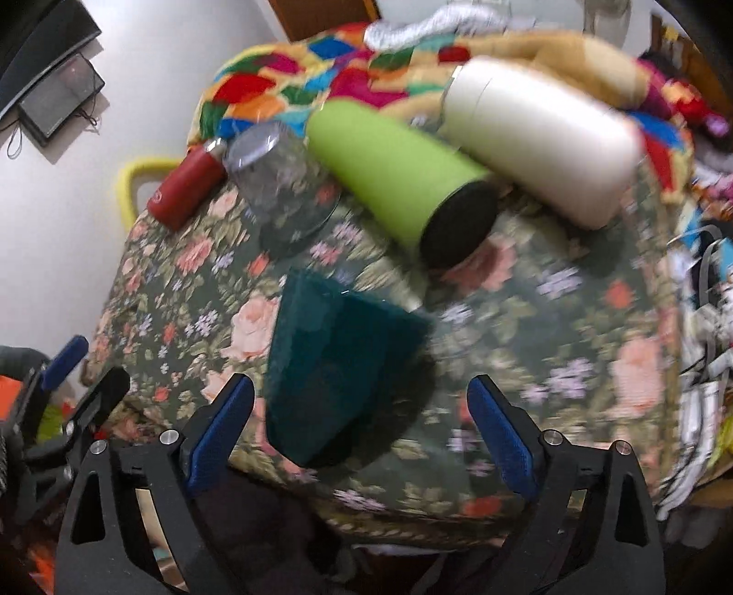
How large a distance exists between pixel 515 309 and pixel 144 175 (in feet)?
5.06

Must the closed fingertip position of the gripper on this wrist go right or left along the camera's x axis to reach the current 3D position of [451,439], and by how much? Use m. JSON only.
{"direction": "right", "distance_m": 0.049}

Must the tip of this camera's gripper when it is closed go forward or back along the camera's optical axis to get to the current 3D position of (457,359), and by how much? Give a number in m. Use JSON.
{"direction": "forward", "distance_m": 0.021}

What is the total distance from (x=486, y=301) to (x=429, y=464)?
99 millimetres

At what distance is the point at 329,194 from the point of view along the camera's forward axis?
21.8 cm

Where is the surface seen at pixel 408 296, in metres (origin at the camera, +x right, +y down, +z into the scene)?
(0.031, -0.004, 0.174)

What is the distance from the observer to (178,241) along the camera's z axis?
0.30 meters

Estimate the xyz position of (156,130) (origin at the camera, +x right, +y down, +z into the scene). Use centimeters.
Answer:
(-104.6, -89.8, 98.2)

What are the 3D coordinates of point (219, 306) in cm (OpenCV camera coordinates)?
(-11.9, 0.3, 22.4)

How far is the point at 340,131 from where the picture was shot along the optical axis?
176 mm

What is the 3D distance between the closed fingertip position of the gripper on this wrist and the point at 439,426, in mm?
54

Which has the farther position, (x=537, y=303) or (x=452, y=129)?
(x=452, y=129)

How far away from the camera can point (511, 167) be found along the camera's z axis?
0.15m

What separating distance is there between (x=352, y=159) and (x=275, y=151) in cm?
5.2

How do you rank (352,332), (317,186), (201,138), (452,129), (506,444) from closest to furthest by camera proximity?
(506,444), (352,332), (452,129), (317,186), (201,138)

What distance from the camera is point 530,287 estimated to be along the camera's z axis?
150mm

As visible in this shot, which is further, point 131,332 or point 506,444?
point 131,332

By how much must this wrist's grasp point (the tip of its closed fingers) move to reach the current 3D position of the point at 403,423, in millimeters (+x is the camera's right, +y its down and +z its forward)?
(24, 30, 17)

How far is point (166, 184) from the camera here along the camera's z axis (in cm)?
26.7

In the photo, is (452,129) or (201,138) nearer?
(452,129)

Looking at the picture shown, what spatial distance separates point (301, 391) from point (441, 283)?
106mm

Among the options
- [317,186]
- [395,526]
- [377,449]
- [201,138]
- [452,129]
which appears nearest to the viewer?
[377,449]

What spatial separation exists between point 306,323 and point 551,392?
135 mm

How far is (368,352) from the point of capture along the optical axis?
0.347 feet

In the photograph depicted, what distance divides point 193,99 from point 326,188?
1755 mm

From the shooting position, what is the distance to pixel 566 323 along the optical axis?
0.441 feet

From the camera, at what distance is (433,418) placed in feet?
0.47
